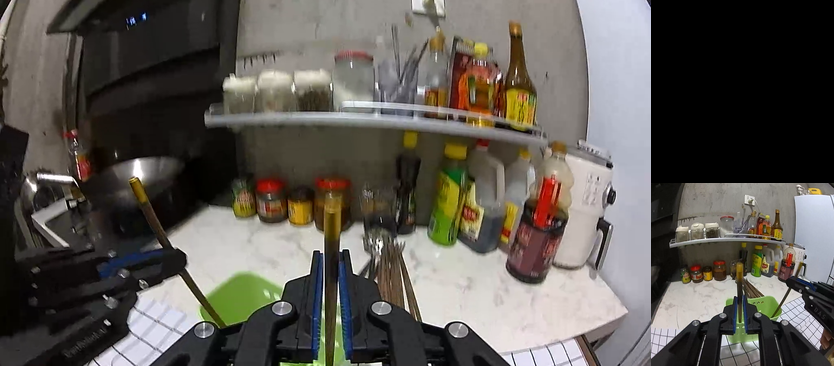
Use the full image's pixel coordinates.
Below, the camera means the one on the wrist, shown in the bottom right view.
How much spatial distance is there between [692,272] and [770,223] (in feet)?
2.080

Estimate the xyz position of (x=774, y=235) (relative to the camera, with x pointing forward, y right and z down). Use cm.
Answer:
(56.9, 23.8, -29.6)

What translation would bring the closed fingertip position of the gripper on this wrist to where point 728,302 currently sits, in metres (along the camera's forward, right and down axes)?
(0.093, -0.033, 0.034)

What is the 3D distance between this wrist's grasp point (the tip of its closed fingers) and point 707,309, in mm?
287

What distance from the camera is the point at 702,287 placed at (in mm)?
500

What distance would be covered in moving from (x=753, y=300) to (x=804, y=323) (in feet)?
0.893

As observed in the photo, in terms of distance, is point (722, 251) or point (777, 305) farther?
point (722, 251)

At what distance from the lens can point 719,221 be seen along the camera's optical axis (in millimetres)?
496

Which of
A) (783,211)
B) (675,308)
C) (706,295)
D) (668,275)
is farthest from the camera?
(783,211)

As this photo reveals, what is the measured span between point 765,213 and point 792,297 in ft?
2.191

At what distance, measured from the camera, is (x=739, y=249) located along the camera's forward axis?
0.623 meters

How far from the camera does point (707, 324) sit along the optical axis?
0.067 meters

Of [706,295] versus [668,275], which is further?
[668,275]

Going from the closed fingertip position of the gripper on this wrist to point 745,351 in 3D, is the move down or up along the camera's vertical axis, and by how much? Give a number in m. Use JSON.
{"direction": "down", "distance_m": 0.189}

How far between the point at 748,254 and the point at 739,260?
9.1cm

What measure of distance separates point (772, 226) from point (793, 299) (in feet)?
1.765

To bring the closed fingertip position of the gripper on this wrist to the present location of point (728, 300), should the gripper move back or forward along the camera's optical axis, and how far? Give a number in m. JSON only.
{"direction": "forward", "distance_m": 0.098}

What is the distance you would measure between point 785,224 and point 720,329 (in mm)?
944

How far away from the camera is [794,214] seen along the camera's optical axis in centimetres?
65.8

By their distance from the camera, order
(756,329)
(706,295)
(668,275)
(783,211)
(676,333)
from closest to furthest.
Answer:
(756,329) → (676,333) → (706,295) → (668,275) → (783,211)

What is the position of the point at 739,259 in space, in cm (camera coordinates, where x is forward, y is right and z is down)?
(61.7, -1.9, -11.1)

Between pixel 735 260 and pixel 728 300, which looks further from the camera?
pixel 735 260

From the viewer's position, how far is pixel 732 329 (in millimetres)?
62

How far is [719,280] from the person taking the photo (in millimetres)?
591

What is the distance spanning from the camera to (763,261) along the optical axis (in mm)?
661

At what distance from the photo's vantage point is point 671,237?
37.9 centimetres

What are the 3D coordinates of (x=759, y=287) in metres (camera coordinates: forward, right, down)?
(0.544, 0.111, 0.080)
